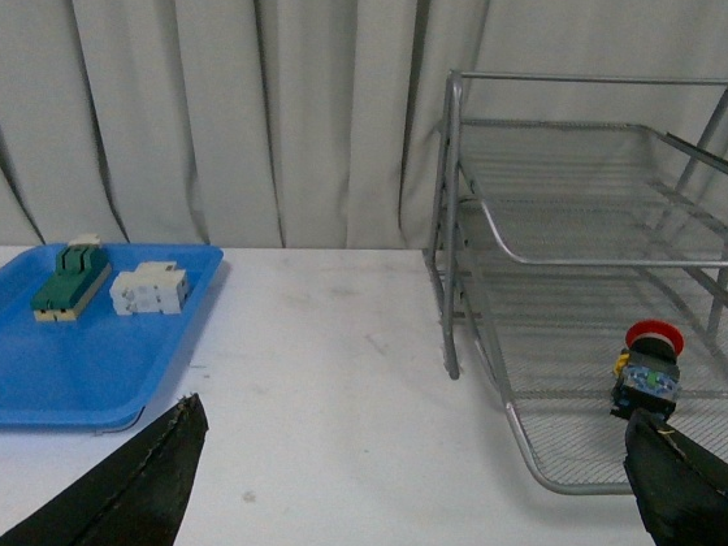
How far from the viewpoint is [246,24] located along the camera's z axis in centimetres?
58.5

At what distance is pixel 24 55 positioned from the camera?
1.973 ft

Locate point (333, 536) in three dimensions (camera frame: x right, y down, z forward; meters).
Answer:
(-0.021, 0.185, 0.355)

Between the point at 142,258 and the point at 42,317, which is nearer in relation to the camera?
the point at 42,317

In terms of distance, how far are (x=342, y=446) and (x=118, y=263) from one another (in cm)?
42.8

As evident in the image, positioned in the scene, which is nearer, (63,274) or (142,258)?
(63,274)

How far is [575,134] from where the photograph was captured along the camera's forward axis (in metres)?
0.655

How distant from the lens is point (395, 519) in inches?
14.52

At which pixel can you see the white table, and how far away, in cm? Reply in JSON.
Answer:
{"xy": [336, 406], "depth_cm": 47.2}

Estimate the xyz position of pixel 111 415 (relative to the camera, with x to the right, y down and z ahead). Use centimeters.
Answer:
(-20.6, 11.6, 41.4)

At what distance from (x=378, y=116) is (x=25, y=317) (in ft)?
1.562

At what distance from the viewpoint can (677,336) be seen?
1.210 ft

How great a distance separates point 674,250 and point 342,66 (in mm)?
437

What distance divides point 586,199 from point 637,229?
2.97 inches

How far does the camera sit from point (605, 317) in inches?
23.67

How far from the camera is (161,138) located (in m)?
0.653

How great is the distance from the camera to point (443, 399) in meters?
0.481

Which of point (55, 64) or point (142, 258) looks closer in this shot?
point (55, 64)
